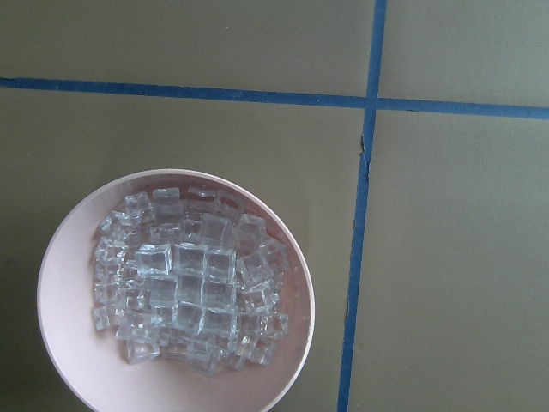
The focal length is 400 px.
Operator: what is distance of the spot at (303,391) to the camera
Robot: Approx. 38.9 centimeters.
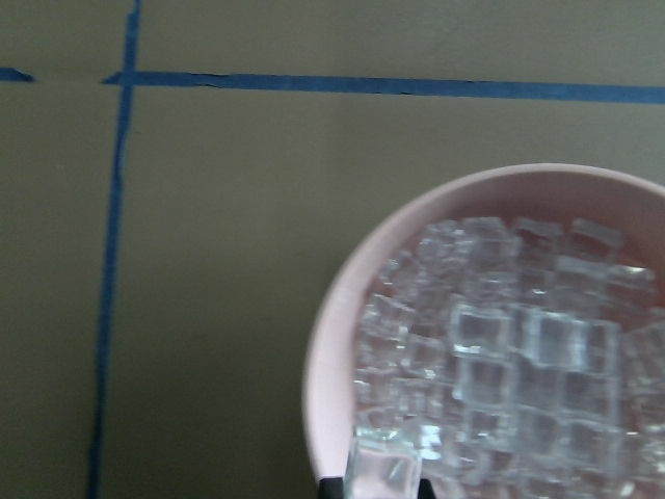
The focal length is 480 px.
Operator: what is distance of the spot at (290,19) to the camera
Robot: Approx. 31.9 centimeters.
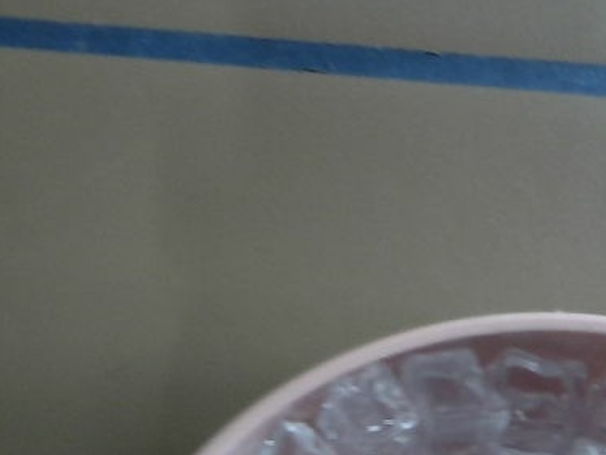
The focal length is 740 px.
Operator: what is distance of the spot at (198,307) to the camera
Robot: Approx. 25.3 centimeters.
